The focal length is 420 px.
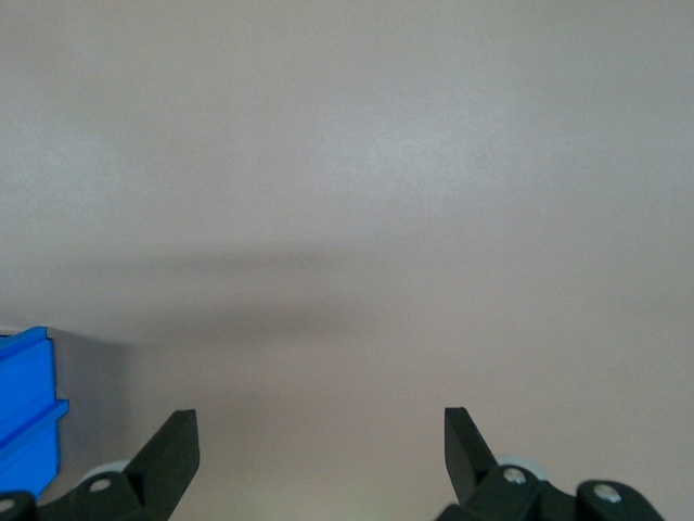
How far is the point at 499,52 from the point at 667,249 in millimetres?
380

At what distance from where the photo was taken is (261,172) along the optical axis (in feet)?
1.960

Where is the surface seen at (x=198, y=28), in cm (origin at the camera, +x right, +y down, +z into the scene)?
(-20.6, -31.8, 56.8)

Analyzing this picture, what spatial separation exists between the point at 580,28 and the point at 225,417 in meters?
0.765

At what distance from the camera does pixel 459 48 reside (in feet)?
1.879

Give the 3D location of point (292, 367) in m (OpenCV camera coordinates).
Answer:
(-0.088, 0.161, 0.642)

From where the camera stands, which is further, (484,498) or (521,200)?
(521,200)

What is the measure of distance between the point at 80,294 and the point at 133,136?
249 millimetres

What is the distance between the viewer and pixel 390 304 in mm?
628

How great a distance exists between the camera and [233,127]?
588 millimetres

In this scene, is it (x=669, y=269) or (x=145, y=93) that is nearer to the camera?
(x=145, y=93)

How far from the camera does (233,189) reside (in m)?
0.601

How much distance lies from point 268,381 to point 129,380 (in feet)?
0.706

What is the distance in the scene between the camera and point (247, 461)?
0.666m

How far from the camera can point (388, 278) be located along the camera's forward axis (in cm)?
62.2

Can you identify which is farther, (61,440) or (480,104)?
(61,440)

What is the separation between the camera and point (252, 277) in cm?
62.1
